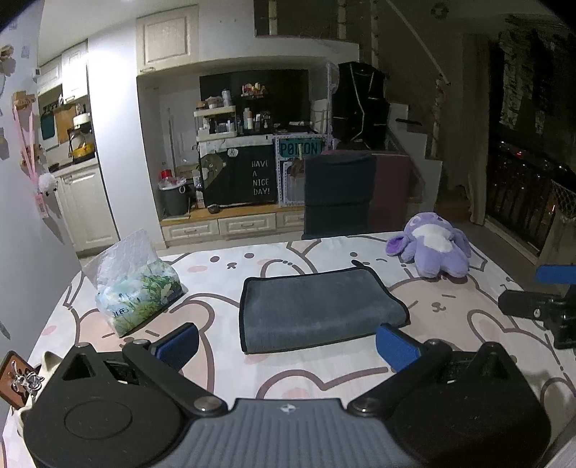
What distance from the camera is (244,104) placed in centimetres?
184.3

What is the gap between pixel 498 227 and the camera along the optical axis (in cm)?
224.5

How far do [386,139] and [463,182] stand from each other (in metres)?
1.408

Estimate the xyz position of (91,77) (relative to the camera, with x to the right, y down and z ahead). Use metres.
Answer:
(-1.488, -1.416, 1.257)

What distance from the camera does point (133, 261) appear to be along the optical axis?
453mm

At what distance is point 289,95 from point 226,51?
2.552 feet

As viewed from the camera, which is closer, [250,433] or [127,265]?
[250,433]

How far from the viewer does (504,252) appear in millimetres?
1980

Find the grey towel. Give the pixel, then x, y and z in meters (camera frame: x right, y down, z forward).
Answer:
[317, 309], at (0.056, 0.085, 0.484)

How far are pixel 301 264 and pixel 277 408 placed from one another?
57.0 cm

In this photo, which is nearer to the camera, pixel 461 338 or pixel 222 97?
pixel 461 338

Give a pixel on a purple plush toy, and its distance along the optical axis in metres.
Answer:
(432, 245), 0.568 metres

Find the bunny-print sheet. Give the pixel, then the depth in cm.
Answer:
(324,370), 38.6 cm

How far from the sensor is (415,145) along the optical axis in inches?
79.44

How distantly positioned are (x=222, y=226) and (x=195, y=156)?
2.428 feet

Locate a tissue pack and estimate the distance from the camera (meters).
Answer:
(140, 298), 0.443 meters

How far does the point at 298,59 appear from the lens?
164.1 cm

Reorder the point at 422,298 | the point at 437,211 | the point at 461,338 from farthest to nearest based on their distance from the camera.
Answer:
the point at 437,211, the point at 422,298, the point at 461,338

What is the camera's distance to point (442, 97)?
1775mm

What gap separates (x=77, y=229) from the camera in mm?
1938

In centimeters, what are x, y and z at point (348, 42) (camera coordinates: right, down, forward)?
(46.1, -163.2, 145.7)
